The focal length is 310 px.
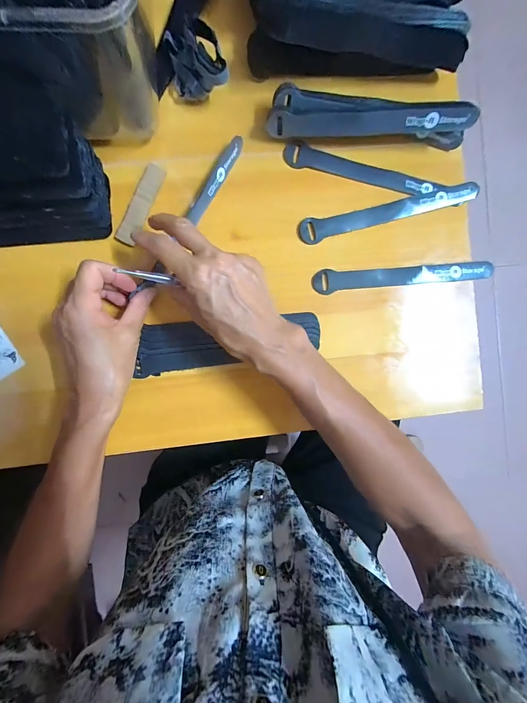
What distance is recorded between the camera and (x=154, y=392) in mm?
326

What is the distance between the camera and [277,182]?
1.081ft

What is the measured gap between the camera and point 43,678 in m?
0.214

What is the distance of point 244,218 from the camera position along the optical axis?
1.071 ft

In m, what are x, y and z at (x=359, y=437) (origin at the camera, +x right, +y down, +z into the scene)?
(0.078, 0.070, 0.249)

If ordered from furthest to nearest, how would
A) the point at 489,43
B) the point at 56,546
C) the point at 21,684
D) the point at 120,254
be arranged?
1. the point at 489,43
2. the point at 120,254
3. the point at 56,546
4. the point at 21,684

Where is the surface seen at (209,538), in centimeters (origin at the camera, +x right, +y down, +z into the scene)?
(-4.7, 16.0, 26.3)

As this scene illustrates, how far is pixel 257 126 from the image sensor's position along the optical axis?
32.8 centimetres

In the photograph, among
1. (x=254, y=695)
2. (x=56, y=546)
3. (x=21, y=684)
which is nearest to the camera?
(x=254, y=695)

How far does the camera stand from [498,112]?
44.49 inches

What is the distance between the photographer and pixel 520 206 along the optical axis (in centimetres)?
116.9

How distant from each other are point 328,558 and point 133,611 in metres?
0.143

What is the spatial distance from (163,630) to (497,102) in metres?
1.703

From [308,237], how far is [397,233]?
0.100m

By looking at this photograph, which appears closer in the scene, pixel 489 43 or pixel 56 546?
pixel 56 546

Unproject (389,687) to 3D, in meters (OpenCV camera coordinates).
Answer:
(0.069, 0.186, 0.169)

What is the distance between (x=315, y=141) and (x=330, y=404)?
27.8 cm

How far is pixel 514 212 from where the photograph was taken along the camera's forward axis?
1.193 metres

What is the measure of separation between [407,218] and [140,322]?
0.305m

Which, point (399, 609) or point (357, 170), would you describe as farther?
point (357, 170)

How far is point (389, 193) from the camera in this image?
13.33 inches

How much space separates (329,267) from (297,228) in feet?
0.179

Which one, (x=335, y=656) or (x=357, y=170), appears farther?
(x=357, y=170)
